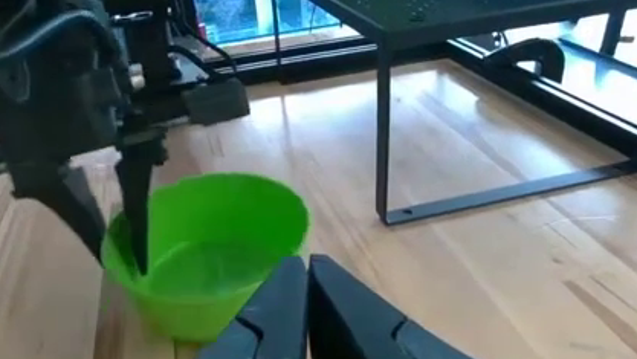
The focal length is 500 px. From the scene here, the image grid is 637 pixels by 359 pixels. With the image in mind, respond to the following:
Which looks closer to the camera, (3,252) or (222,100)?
(222,100)

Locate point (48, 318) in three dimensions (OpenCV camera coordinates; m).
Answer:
(-0.165, 0.085, 0.283)

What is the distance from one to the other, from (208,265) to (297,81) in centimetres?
35.5

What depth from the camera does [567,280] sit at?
303 millimetres

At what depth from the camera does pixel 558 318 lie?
27.8 centimetres

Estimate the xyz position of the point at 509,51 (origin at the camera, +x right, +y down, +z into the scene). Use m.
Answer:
(0.209, -0.142, 0.578)

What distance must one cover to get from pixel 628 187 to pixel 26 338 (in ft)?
1.382

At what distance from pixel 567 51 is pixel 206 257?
496 mm

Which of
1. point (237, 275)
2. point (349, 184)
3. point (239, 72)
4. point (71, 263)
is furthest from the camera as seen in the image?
point (239, 72)

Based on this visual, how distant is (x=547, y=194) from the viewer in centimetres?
38.2

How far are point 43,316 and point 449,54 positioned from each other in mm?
553

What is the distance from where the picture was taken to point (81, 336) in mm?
271

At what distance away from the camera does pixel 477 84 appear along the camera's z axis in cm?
57.9

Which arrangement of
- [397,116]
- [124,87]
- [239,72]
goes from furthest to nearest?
[239,72]
[397,116]
[124,87]

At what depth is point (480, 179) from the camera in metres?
0.405

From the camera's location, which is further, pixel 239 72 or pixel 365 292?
pixel 239 72

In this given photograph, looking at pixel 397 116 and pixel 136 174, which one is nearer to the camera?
pixel 136 174

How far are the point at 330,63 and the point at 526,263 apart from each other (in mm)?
386

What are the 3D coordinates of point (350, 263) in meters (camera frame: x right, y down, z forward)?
(0.020, 0.054, 0.321)

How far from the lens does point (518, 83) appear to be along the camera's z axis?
54.2cm

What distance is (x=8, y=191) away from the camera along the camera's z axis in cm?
41.6

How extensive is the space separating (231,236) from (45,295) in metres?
0.127

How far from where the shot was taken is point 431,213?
0.363 metres
